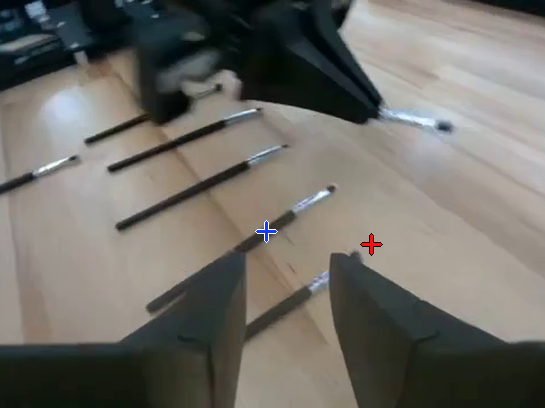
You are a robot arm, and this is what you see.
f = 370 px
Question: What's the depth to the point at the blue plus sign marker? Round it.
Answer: roughly 9 inches

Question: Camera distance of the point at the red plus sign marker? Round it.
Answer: roughly 9 inches

